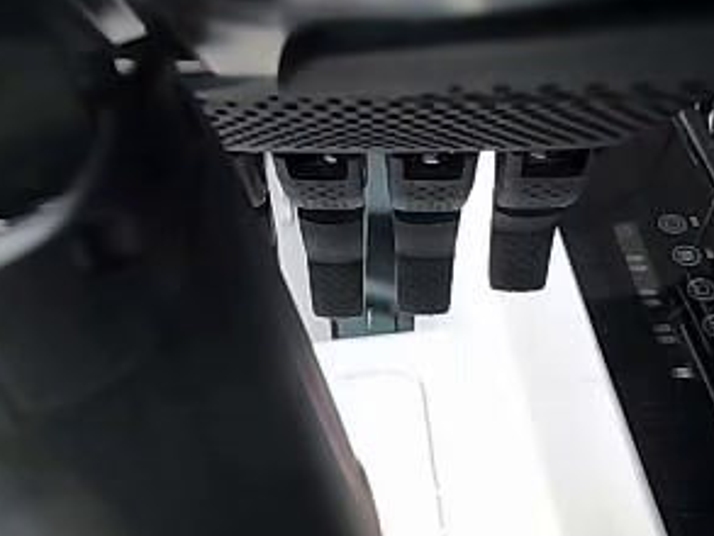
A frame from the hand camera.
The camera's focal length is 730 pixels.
For this image, determine the depth of the spot at pixel (610, 149). (Unit: cm) No need to be exact. Digits only.
Answer:
47
Range to the spot at pixel (610, 108) in cm? No need to be exact. Digits only.
Answer:
7
Could you estimate how far the spot at pixel (357, 471) is from the camera in cm? No need to be exact. Digits only.
Answer:
8
Given the spot at pixel (120, 205) and the spot at pixel (583, 140), return the one closer to the camera.
Answer:
spot at pixel (120, 205)
what is distance of the spot at pixel (337, 439) to the camera
(Unit: cm) No need to be exact. Digits only.
Answer:
7
Quick one: depth of the spot at pixel (137, 261) in cm? No need to be exact. Digits only.
Answer:
5
